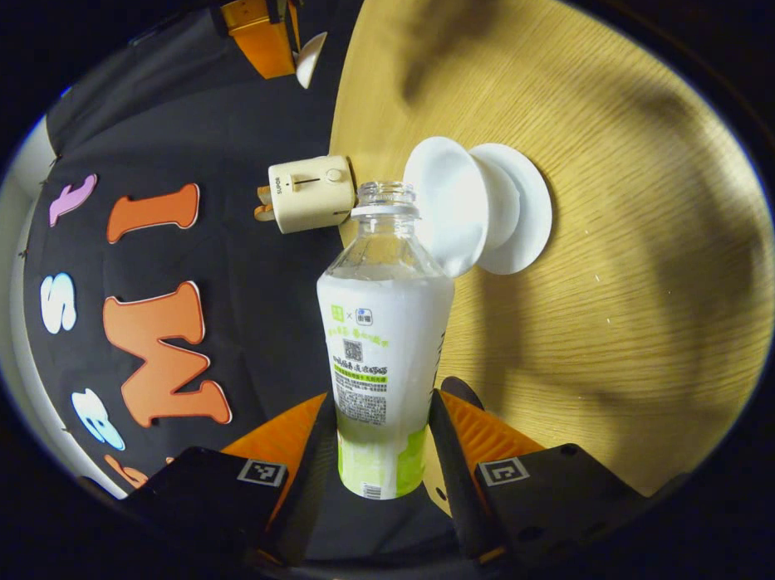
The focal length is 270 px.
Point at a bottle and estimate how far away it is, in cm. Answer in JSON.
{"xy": [385, 286], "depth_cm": 8.9}
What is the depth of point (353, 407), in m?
0.106
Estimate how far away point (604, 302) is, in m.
0.094
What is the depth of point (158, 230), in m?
0.425
